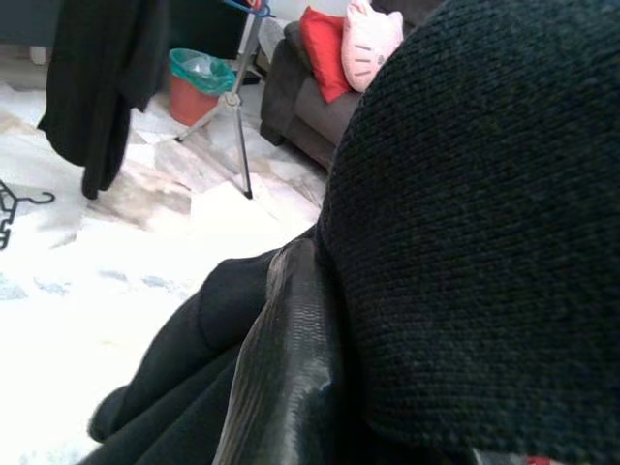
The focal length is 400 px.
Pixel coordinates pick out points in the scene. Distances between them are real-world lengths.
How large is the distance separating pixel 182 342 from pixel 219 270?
0.081 feet

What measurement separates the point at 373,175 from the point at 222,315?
0.07 meters

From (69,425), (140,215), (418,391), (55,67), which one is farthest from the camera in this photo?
(140,215)

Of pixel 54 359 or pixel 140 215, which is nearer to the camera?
pixel 54 359

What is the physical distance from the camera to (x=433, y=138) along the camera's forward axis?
2.23 inches

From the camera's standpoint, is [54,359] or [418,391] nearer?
[418,391]

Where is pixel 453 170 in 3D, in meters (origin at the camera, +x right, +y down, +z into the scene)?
(0.019, -0.010, 0.055)

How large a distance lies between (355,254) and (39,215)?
1.23 meters

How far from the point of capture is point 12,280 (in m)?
0.89

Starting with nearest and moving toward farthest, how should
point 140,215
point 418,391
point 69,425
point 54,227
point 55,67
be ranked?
point 418,391
point 69,425
point 55,67
point 54,227
point 140,215

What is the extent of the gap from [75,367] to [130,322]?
0.15 meters

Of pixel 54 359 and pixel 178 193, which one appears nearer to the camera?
pixel 54 359

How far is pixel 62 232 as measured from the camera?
3.379ft

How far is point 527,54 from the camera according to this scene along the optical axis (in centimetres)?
5.2

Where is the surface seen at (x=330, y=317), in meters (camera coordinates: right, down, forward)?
(0.002, 0.013, 0.063)

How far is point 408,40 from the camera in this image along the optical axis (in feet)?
0.20

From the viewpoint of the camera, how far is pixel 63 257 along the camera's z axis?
98.0 cm

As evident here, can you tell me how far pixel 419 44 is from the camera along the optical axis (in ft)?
0.19

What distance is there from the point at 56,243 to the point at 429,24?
45.82 inches

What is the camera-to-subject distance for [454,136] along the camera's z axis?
55mm

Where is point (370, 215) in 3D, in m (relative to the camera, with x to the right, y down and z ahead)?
(0.009, -0.004, 0.063)

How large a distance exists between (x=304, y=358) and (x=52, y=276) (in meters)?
1.08

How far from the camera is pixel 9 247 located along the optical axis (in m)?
0.94
